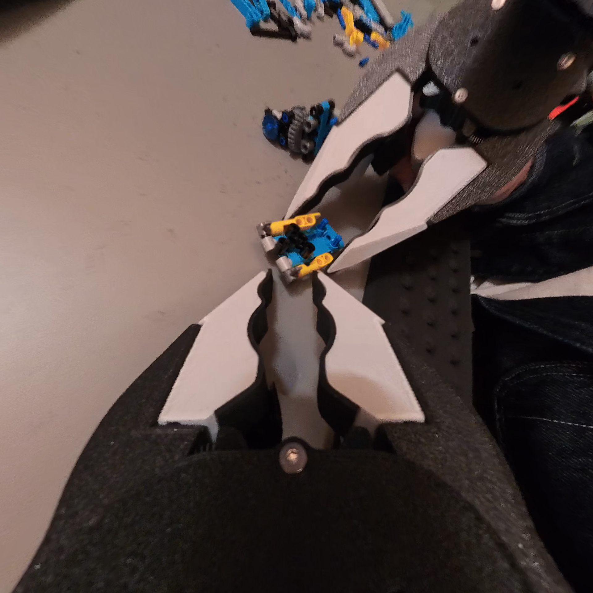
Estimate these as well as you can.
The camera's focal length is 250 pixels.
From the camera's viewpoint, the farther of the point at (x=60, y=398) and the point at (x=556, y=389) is the point at (x=556, y=389).
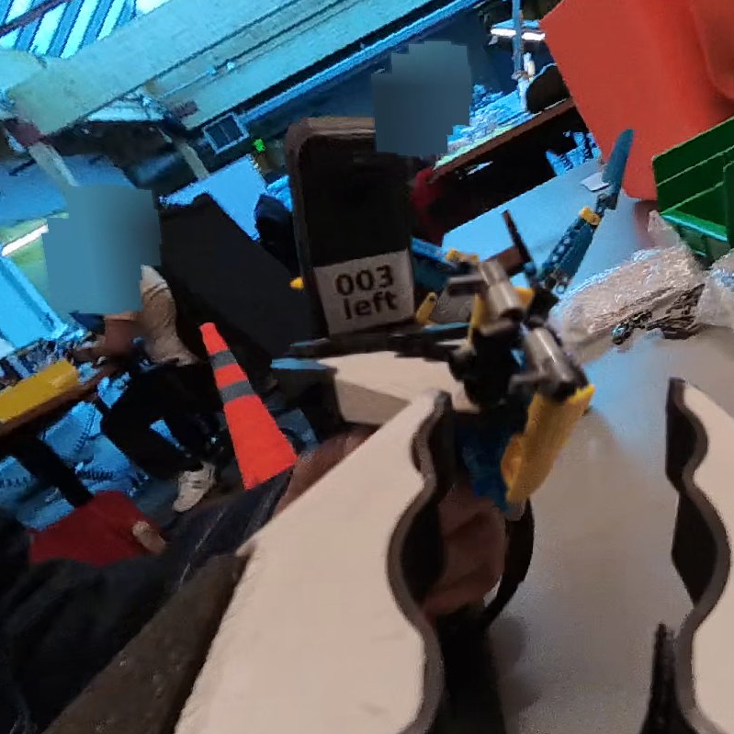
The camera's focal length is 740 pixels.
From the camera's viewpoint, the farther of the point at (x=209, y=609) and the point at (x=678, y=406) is the point at (x=678, y=406).
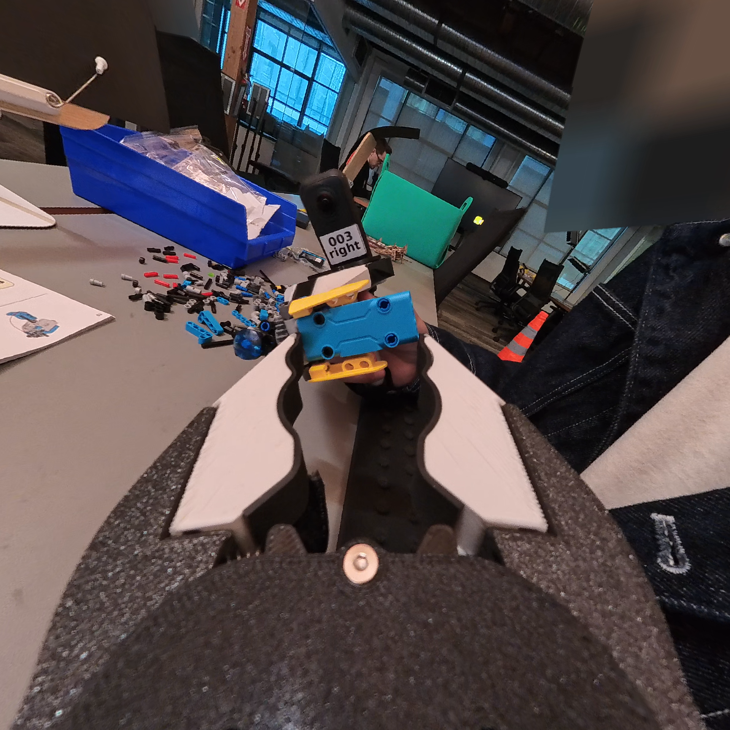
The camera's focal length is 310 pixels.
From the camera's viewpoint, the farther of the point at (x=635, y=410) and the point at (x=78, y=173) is the point at (x=78, y=173).
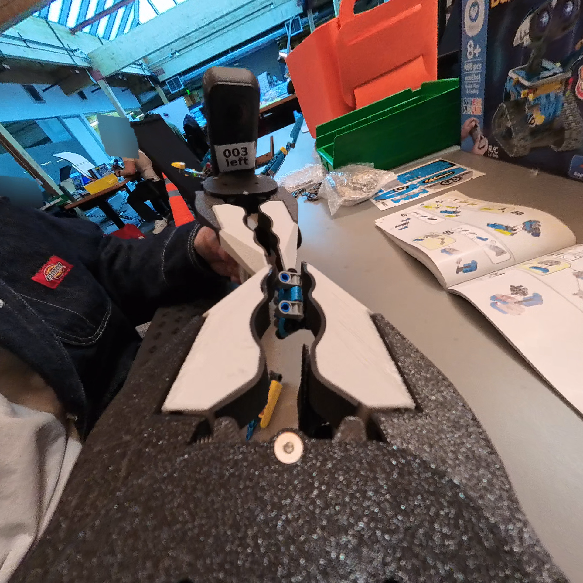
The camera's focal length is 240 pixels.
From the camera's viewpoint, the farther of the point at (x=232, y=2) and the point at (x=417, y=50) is the point at (x=232, y=2).
